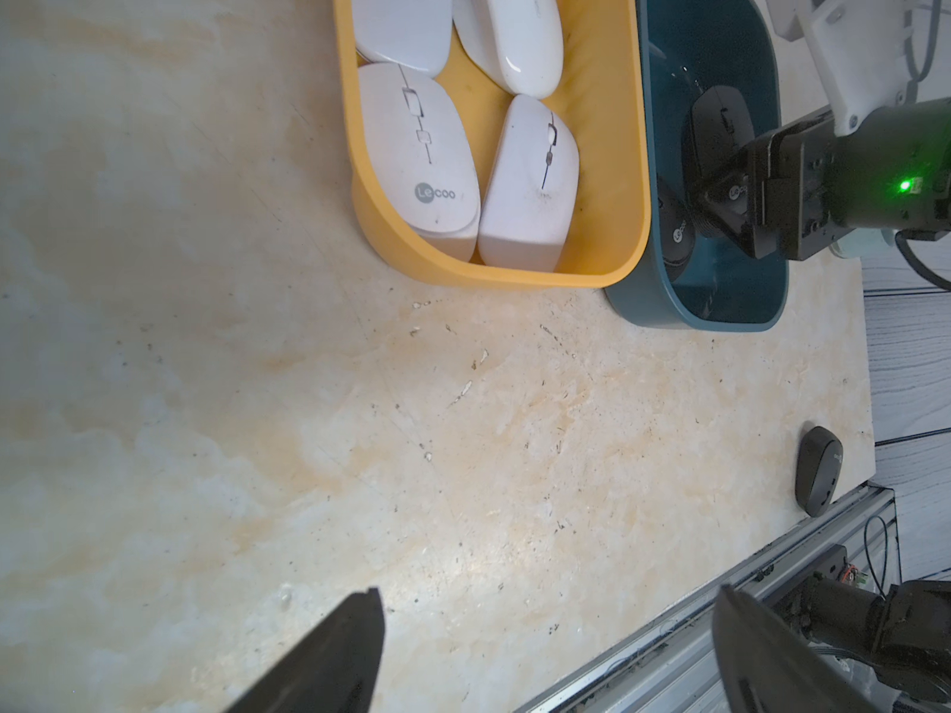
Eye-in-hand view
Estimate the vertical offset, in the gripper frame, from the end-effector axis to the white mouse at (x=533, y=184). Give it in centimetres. Shift 8 centimetres up.
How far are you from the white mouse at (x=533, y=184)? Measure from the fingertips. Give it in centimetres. Estimated at 21 centimetres.
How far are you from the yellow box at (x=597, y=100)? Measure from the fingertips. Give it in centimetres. Estimated at 27 centimetres.
